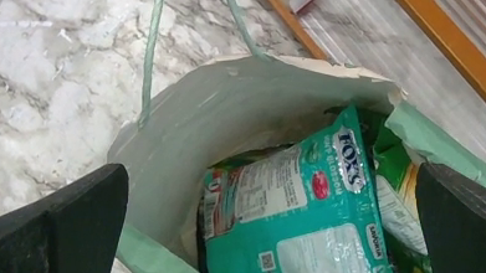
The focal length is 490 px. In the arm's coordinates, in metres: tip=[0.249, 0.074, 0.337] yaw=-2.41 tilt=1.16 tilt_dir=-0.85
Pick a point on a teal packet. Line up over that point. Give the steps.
Teal packet: pixel (290, 220)
Going straight down, the gripper lands at: (275, 214)
Error right in the image ≈ 0.010 m
Error up in the image ≈ -0.004 m
Image right, in the arm's axes = (cos(yaw), sin(yaw)) = (cos(-2.41), sin(-2.41)) = (-0.744, -0.668)
Image up, in the arm's axes = (-sin(yaw), cos(yaw)) = (0.668, -0.744)
Move = error right × image right + error up × image up = 0.010 × (-0.744, -0.668) + (-0.004) × (0.668, -0.744) = (-0.010, -0.004) m
Goal = tip + move = (0.249, 0.074) + (-0.010, -0.004) = (0.239, 0.070) m
Length of the move = √((-0.010)² + (-0.004)²) = 0.011 m
Already lined up (within 0.02 m)? 0.011 < 0.02, so yes
